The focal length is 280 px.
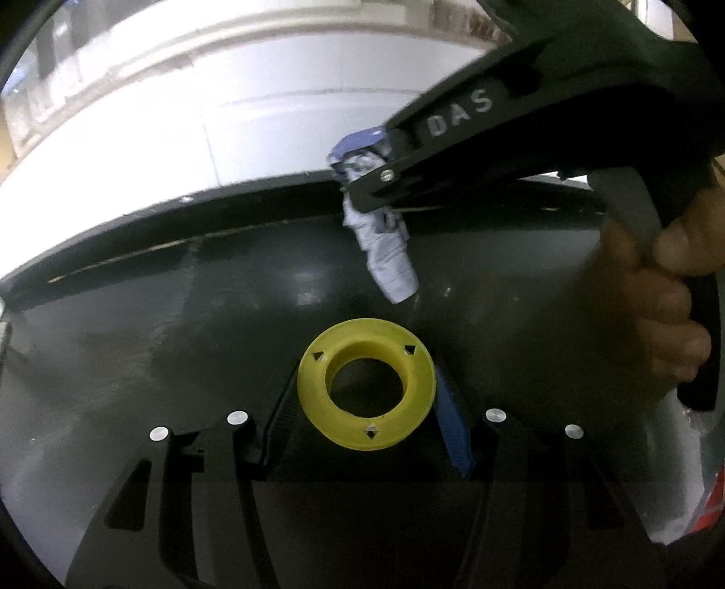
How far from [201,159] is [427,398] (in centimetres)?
24.2

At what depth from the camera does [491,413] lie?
75 millimetres

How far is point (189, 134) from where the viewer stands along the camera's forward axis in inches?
6.59

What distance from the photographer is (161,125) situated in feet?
0.492

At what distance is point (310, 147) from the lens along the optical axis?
21.0 cm

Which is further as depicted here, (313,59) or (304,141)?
(304,141)

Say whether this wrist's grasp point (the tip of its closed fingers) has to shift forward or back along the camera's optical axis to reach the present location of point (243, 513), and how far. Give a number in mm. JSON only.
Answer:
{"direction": "back", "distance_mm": 90}

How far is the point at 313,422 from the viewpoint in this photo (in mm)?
96

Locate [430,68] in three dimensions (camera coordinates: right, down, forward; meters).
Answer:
(0.054, -0.181, 0.164)

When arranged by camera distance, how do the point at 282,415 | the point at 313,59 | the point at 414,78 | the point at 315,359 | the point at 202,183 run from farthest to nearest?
the point at 202,183, the point at 414,78, the point at 313,59, the point at 315,359, the point at 282,415

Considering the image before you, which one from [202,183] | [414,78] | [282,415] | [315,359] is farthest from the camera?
[202,183]

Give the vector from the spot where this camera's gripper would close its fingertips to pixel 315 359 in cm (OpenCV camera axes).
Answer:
(-2.0, -0.8, -1.8)

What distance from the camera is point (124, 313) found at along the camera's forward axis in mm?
180

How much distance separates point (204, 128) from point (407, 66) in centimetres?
16.9

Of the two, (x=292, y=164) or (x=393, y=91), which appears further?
(x=292, y=164)

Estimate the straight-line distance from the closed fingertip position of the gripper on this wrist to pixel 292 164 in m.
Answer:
0.183

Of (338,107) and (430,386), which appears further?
(338,107)

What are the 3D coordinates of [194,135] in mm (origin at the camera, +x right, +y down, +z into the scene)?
(-138, -130, 169)

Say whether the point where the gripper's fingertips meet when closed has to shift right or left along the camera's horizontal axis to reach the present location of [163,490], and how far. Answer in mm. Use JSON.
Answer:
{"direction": "left", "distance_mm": 46}

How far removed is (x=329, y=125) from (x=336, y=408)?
206mm

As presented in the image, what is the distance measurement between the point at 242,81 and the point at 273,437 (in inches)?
8.81

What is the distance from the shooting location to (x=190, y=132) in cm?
16.6

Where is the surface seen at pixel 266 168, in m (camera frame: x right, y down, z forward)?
(-0.085, -0.110, 0.215)

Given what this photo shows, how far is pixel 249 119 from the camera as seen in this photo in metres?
0.175

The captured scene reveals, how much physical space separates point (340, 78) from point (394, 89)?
4.5 cm

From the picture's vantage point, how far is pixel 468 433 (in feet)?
0.233

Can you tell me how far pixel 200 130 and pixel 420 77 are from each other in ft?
0.599
